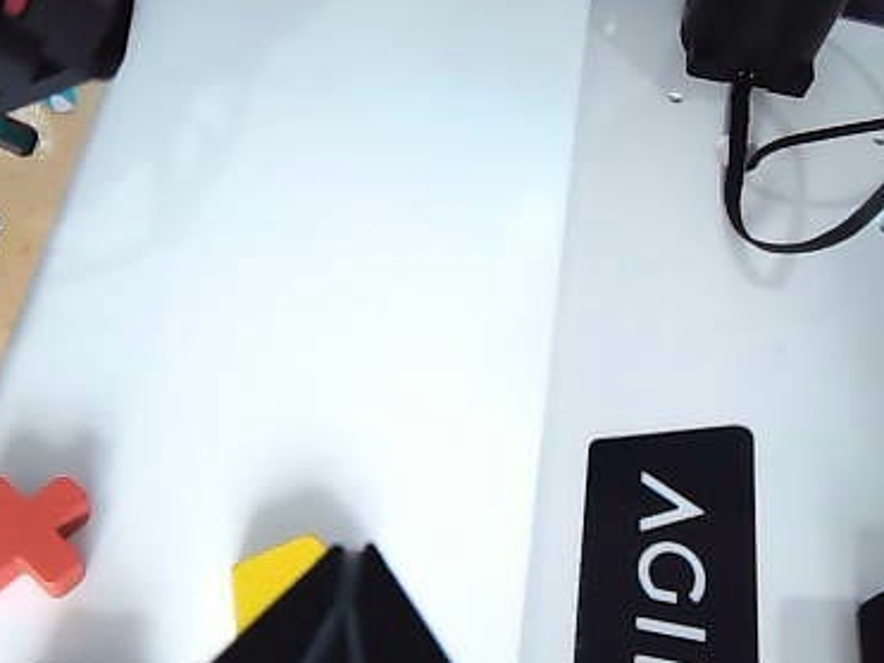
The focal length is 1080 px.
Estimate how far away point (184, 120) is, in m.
0.491
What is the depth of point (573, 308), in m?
0.558
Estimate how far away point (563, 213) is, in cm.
50.8
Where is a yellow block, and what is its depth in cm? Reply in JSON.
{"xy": [265, 575], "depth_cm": 37.7}
